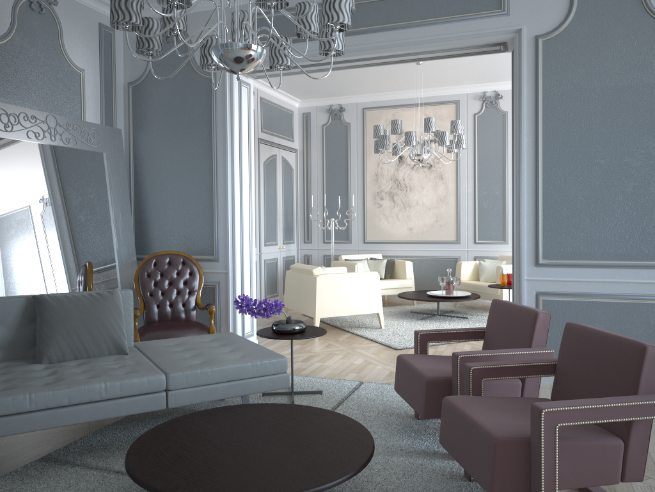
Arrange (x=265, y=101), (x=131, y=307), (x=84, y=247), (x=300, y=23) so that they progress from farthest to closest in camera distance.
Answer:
1. (x=265, y=101)
2. (x=84, y=247)
3. (x=131, y=307)
4. (x=300, y=23)

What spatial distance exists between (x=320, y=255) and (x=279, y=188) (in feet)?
3.82

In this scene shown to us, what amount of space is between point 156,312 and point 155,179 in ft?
3.62

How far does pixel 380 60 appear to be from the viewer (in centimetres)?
406

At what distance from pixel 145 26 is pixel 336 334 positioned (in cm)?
342

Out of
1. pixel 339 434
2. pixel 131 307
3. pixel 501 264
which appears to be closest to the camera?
pixel 339 434

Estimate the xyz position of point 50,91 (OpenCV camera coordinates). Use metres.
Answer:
(-1.91, -1.00, 3.92)

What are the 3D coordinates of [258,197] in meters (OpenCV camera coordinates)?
(-0.84, -0.47, 6.91)

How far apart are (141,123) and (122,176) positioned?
46 cm

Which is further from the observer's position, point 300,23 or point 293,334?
point 293,334

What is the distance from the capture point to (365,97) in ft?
25.2

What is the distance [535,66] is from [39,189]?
3275mm

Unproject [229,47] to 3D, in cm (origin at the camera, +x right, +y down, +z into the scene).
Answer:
(-39, -75, 225)

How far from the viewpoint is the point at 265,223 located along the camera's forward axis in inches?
278

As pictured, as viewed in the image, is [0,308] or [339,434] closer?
[339,434]

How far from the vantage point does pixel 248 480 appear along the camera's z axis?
1.75m

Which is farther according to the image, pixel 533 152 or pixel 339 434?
pixel 533 152

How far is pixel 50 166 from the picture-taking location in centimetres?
382

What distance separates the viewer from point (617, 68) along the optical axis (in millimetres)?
3390

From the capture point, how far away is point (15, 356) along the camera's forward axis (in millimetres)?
2820

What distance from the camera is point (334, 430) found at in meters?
2.16

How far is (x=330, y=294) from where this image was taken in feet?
17.1

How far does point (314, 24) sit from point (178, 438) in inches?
74.4
